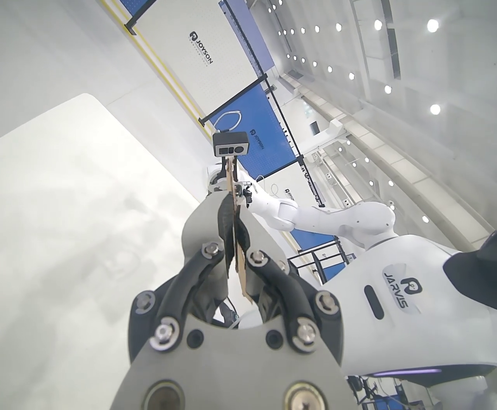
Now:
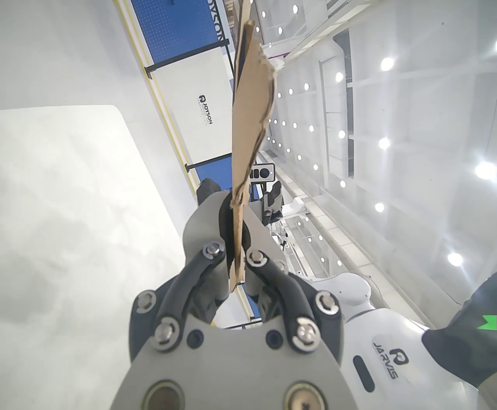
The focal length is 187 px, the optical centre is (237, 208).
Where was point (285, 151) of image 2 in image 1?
[312, 66]
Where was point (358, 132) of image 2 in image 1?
[398, 18]
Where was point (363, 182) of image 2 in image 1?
[412, 81]
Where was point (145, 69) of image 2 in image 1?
[125, 26]
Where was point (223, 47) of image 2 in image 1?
out of view
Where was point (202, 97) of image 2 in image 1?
[193, 34]
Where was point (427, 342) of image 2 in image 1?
[449, 269]
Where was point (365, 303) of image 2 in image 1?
[387, 231]
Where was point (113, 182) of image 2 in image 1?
[110, 170]
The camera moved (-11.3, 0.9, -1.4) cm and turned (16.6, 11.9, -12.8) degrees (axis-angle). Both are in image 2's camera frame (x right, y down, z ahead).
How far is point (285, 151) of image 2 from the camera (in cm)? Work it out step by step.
In image 1: (312, 66)
Lens distortion: too large to triangulate
Estimated depth ~ 771.5 cm
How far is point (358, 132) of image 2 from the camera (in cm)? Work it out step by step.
In image 1: (398, 18)
Lens distortion: too large to triangulate
Estimated depth ~ 469.6 cm
